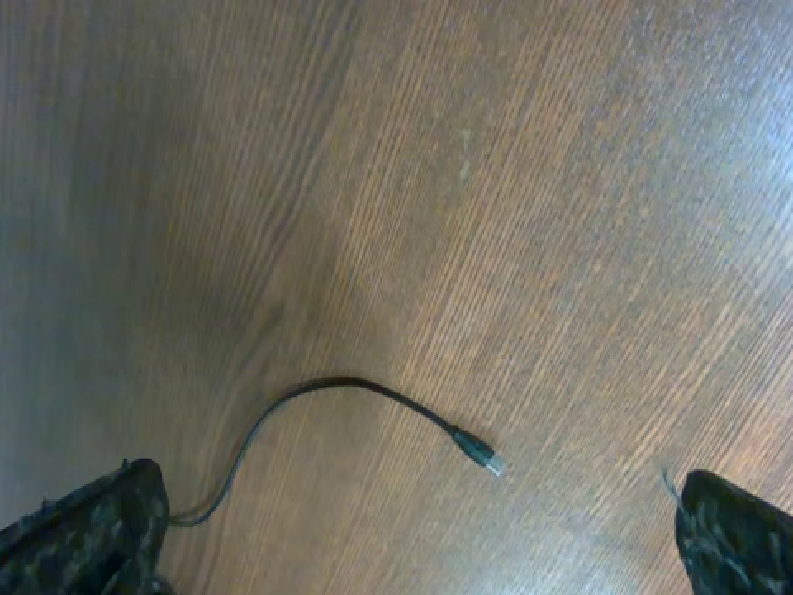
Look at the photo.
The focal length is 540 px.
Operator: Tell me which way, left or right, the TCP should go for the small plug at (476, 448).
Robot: right
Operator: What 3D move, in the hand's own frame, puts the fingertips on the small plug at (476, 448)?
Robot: 2.4 centimeters right, 10.9 centimeters down and 14.0 centimeters forward
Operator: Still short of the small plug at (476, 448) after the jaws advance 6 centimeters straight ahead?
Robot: yes
